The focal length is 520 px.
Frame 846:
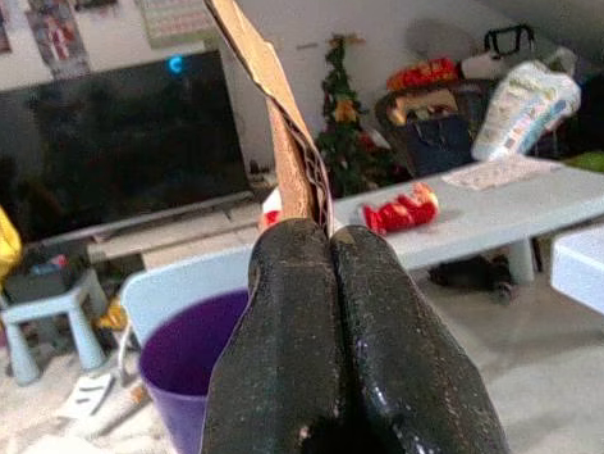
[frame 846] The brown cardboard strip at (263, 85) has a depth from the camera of 3.9in.
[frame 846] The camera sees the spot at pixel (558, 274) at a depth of 18.4in.
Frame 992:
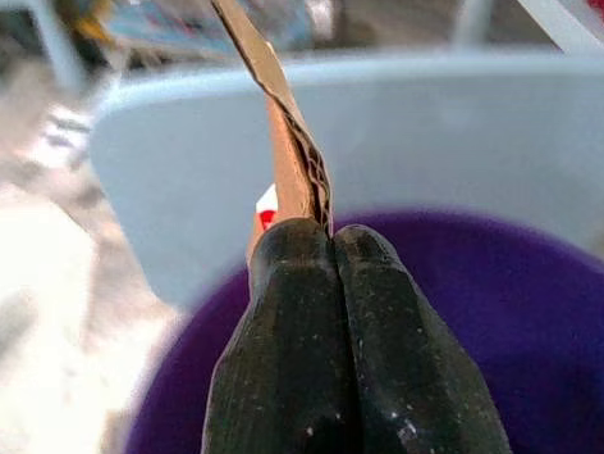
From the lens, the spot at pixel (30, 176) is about 43.0in away.
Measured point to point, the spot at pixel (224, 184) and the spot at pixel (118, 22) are 26.8in apart.
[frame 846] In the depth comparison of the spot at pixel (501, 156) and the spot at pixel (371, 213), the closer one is the spot at pixel (371, 213).
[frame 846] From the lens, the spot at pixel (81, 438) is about 56.4in away.
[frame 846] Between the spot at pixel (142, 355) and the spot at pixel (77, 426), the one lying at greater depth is the spot at pixel (77, 426).
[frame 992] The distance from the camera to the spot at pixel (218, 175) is 12.7in.
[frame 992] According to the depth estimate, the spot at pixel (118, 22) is 34.1in from the camera.
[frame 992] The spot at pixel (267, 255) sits 3.4in from the camera.
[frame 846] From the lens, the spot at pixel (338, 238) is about 3.6in away.
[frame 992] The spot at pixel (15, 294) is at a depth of 36.1in.
